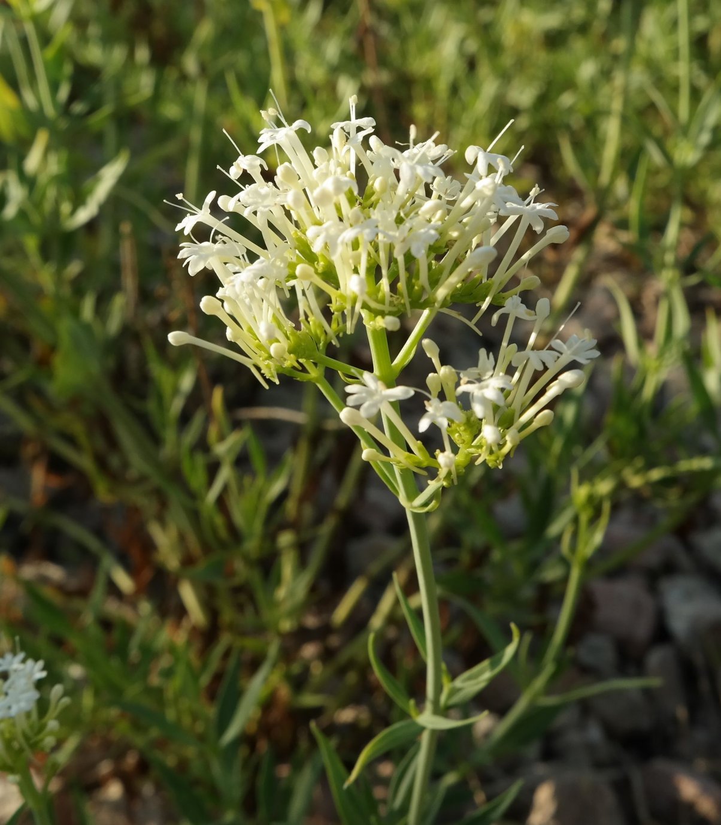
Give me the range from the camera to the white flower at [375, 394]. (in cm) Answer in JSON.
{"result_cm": 19.2}
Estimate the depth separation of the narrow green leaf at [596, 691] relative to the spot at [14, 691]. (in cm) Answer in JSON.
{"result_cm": 4.7}
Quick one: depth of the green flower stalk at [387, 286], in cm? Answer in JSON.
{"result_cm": 20.0}
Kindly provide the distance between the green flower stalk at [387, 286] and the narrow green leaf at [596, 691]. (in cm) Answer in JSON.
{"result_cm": 11.6}
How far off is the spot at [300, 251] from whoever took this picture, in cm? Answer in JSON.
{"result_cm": 20.8}
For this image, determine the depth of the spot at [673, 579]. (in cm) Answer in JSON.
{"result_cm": 40.4}
